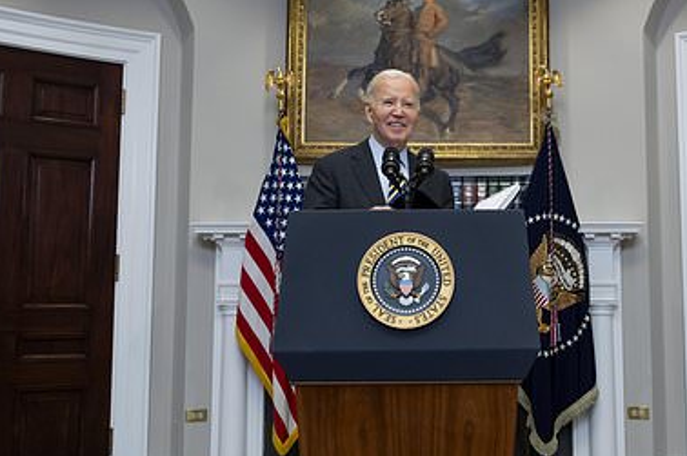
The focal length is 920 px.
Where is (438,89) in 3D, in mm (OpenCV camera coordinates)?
(591, -854, 5671)

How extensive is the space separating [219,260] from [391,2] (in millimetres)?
1917

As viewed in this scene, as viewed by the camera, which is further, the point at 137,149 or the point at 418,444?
the point at 137,149

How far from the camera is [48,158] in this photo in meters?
5.48

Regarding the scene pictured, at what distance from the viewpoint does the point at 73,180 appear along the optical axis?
555 centimetres

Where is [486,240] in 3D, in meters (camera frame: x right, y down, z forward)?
(0.38, 0.03, 2.42)

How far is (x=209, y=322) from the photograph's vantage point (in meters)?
5.59

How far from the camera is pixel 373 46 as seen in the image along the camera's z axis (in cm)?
572

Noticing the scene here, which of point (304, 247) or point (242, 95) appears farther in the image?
point (242, 95)

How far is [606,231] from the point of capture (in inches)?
202

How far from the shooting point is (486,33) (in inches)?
223

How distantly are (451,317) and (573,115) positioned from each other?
3569mm

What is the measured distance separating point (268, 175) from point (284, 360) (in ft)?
9.86

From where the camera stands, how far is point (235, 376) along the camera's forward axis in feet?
17.1

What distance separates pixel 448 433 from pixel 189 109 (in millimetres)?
3724

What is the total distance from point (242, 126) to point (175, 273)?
0.99 meters

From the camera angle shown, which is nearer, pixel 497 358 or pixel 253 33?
pixel 497 358

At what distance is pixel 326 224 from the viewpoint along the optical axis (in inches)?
96.5

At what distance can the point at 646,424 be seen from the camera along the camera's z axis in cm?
532

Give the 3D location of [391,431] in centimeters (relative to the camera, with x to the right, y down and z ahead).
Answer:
(13, 53, 241)

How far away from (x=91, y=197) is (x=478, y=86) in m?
2.42
